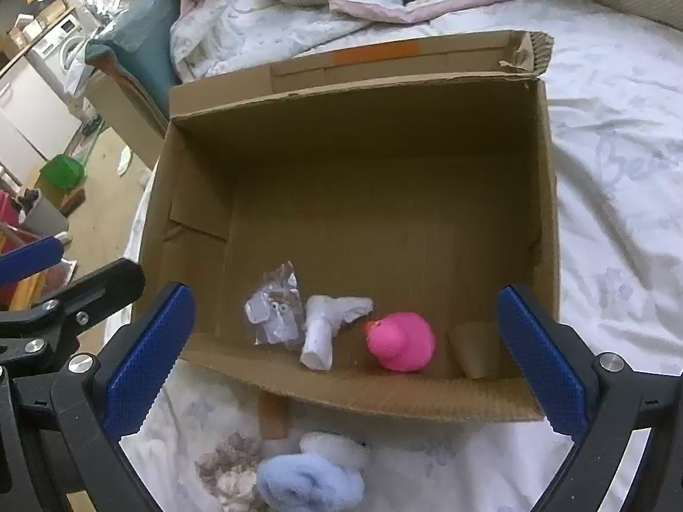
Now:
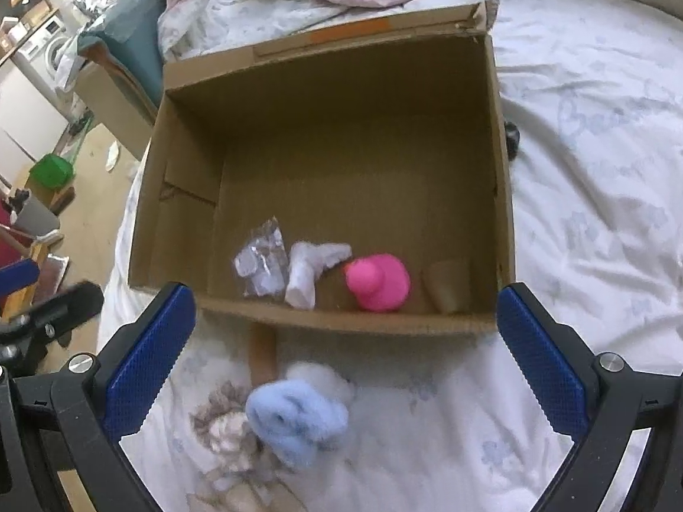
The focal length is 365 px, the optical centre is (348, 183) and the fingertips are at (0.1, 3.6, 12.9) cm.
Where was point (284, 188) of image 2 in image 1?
[300, 230]
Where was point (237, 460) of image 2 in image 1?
out of view
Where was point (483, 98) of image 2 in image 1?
[528, 144]
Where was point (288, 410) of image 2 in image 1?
[302, 485]
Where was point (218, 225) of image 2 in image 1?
[228, 264]
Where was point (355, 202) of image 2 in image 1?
[378, 252]
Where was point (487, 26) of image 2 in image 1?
[536, 66]
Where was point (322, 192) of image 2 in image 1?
[343, 238]
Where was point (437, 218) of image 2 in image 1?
[467, 274]
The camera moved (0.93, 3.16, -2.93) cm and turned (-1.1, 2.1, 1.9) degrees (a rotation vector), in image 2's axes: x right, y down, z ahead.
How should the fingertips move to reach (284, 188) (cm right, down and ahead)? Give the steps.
In image 1: (300, 230)
Lens distortion: small
Without the rotation = (300, 230) rotated by (1.1, -2.1, -1.9) degrees = (288, 225)
Shift in y = 225 - 188 = 37 px
Pixels from centre = 225 - 183 = 42 px
Depth = (focal length * move down - pixels from centre * move ahead) / shift = (365 * 3.16 - 42 * (-2.93)) / 37 = (1153.4 - (-123.06)) / 37 = 1276.46 / 37 = 34.5 cm
Right of the camera = (x - centre x) * depth / focal length = (284 - 348) * 34.5 / 365 = -6.0 cm
Down from the camera = (y - centre y) * depth / focal length = (188 - 183) * 34.5 / 365 = 0.5 cm
From the fingertips = (right, down, depth) - fingertips = (-6.0, 0.5, 34.5) - (0.1, 3.6, 12.9) = (-6.1, -3.1, 21.6) cm
Between the fingers? no
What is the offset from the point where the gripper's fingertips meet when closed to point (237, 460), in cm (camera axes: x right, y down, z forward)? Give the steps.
In image 1: out of view, so can't triangulate
Estimated depth: about 18.4 cm
Right of the camera: about -7.5 cm
Down from the camera: about 18.8 cm
From the fingertips = (right, down, depth) - fingertips = (-7.5, 18.8, 18.4) - (0.1, 3.6, 12.9) = (-7.6, 15.2, 5.5) cm
Between the fingers? no
